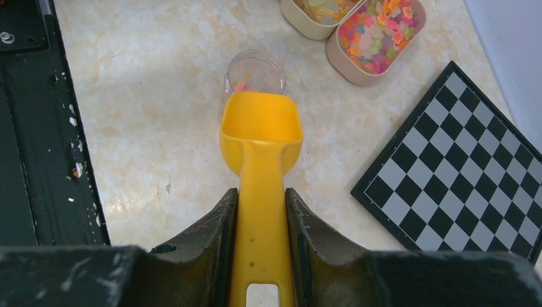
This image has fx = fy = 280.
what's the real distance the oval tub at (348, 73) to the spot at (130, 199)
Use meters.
Approximately 0.355 meters.
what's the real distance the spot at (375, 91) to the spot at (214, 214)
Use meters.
Approximately 0.422 meters.
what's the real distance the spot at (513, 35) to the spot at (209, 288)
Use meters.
Approximately 0.698 meters.
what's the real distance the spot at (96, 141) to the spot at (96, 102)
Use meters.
Approximately 0.052 meters.
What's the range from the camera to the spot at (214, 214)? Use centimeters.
Maybe 10.4 centimeters.
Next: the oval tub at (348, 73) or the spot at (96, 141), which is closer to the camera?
The spot at (96, 141) is nearer the lens.
